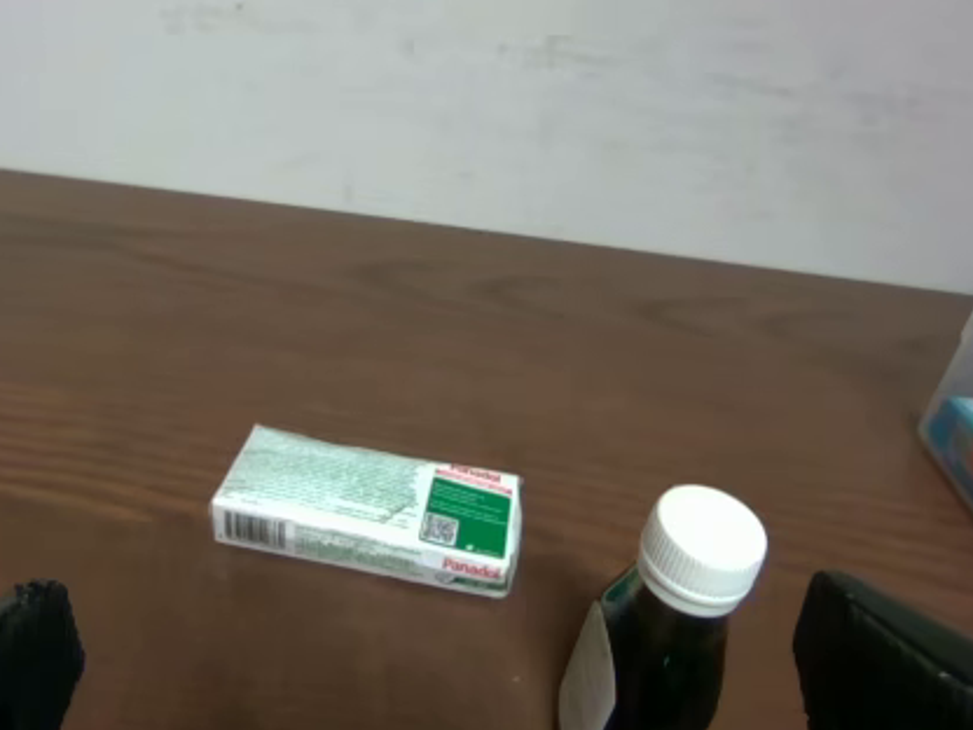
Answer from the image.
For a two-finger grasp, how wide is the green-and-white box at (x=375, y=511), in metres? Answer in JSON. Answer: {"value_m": 0.048}
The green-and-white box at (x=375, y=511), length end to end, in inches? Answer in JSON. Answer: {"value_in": 4.8}
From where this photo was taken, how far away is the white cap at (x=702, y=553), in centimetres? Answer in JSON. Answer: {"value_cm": 19.2}
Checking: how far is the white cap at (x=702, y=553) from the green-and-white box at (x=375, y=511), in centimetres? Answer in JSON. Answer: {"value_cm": 14.4}
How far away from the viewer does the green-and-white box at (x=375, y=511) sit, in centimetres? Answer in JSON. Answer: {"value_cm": 30.4}
